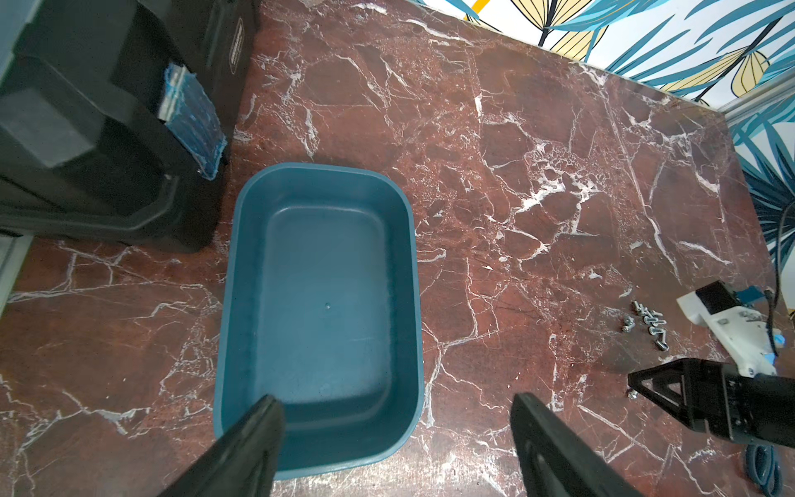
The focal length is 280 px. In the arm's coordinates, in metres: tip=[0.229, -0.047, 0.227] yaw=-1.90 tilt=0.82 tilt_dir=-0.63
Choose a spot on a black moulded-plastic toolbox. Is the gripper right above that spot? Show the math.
Black moulded-plastic toolbox: pixel (100, 177)
Spot straight below the gripper: (334, 362)
Offset right in the image ≈ -0.142 m
Offset up in the image ≈ 0.098 m
Image right, in the arm's axes = (cos(yaw), sin(yaw)) = (cos(-1.90), sin(-1.90)) = (-0.323, -0.946)
Image up, in the arm's axes = (-sin(yaw), cos(yaw)) = (0.946, -0.323)
Move = offset right × image right + offset up × image up = -0.142 × (-0.323, -0.946) + 0.098 × (0.946, -0.323) = (0.139, 0.103) m
Goal = tip + move = (0.229, -0.047) + (0.139, 0.103) = (0.368, 0.056) m
Length of the move = √(0.139² + 0.103²) = 0.173 m
Lined up (within 0.02 m)? 0.173 ≥ 0.02, so no
